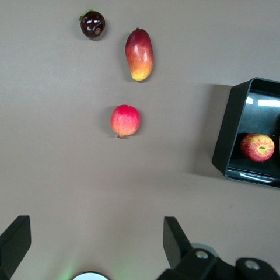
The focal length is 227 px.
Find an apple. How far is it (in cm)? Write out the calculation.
Position in the image: (258, 147)
Endpoints: (257, 133), (257, 161)
Size in the image = 161 - 133 = 28 px
True size: about 7.1 cm
Depth = focal length * true size / size in the image = 227 * 7.1 / 28 = 57.6 cm
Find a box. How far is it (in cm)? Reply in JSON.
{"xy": [228, 131], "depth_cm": 56.3}
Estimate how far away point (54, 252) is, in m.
0.70
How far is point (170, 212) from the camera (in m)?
0.67
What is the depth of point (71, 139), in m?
0.64
